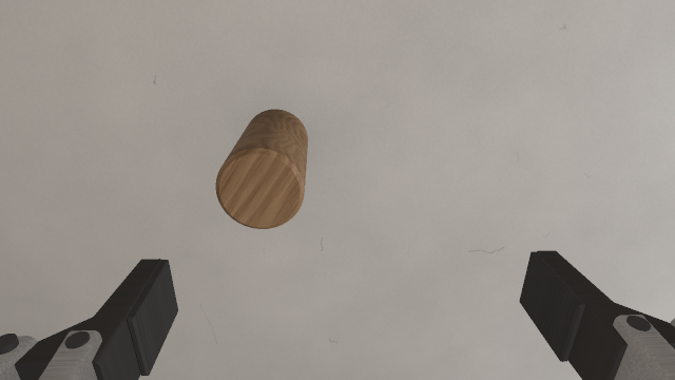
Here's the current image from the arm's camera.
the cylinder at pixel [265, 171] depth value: 9.6 cm.
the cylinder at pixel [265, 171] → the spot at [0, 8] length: 10.0 cm.
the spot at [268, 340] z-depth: 17.5 cm.
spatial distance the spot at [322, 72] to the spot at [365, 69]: 1.4 cm.
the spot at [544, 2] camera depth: 12.7 cm.
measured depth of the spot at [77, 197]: 14.6 cm.
